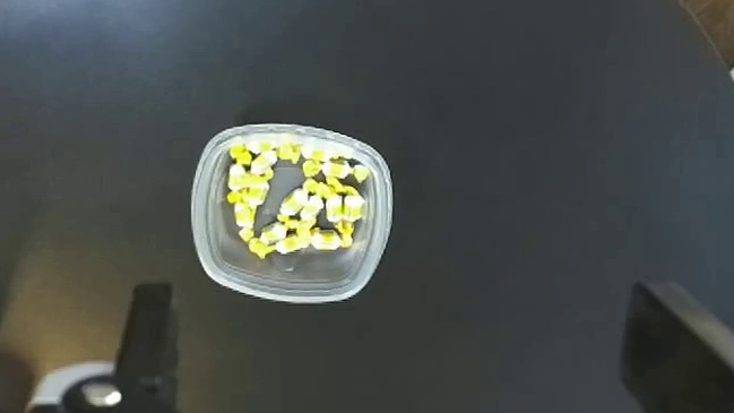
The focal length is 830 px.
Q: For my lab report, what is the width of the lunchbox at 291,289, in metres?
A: 0.178
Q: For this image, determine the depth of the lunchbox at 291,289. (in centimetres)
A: 79.5
